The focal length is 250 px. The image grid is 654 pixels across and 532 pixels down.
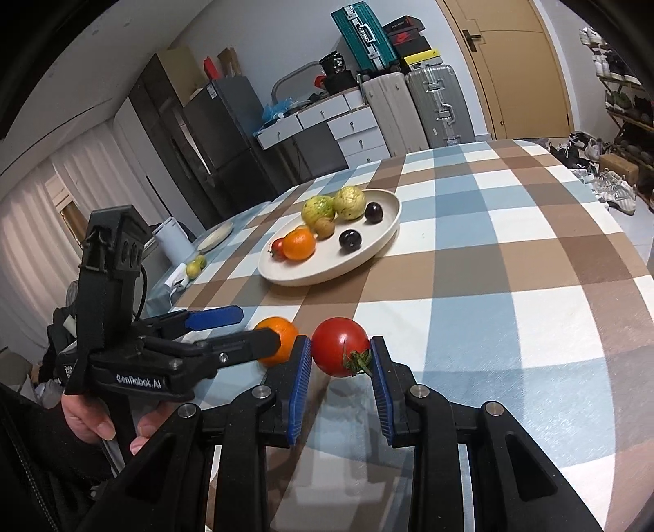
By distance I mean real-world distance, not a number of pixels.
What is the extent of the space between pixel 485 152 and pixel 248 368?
0.524m

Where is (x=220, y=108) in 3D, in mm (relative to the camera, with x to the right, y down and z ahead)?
(-1022, -1517, 1601)

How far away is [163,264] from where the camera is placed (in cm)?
116.2

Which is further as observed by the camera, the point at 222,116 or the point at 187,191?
the point at 187,191

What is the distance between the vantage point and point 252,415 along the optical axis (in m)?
0.064

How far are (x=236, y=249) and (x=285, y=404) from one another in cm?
48.3

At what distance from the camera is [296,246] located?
0.302m

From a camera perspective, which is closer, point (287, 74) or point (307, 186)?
point (307, 186)

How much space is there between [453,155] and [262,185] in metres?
2.026

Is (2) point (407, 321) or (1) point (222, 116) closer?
(2) point (407, 321)

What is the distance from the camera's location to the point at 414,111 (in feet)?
4.450

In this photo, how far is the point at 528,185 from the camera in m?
0.247

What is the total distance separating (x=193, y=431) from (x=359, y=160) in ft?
6.518

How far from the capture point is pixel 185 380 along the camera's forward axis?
10.1cm

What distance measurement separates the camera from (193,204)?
8.541ft

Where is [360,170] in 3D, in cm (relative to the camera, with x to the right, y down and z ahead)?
(5.1, -27.0, 55.9)

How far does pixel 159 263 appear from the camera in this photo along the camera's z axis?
1143 mm

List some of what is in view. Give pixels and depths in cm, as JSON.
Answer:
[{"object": "red tomato", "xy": [341, 352], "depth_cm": 11.1}, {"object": "checked tabletop", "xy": [511, 254], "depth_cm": 18.6}]
